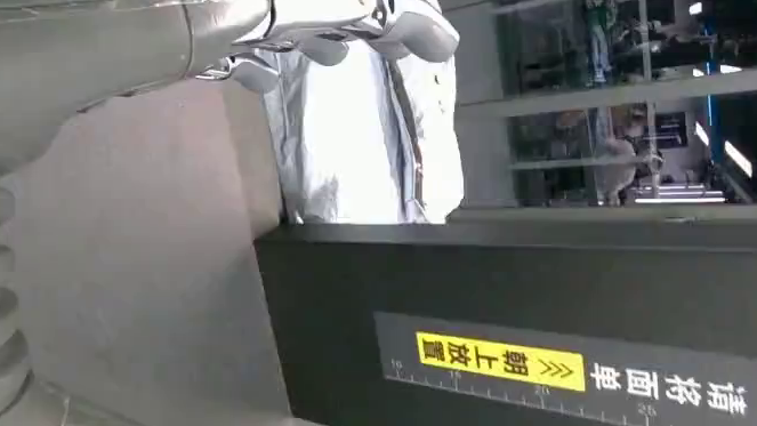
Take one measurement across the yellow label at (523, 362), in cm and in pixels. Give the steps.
Physical size ≈ 8.6 cm
Endpoints: (417, 345), (584, 373)
Apparent size = √((584 - 417)² + (373 - 345)²) = 169 px
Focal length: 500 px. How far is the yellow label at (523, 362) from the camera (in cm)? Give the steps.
Distance = focal length × physical size / apparent size = 500 × 8.6 / 169 = 25.4 cm
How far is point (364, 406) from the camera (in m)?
0.319
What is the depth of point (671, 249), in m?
0.209
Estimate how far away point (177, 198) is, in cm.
29.5
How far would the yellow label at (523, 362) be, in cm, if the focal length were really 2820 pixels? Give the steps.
Distance = focal length × physical size / apparent size = 2820 × 8.6 / 169 = 143.5 cm
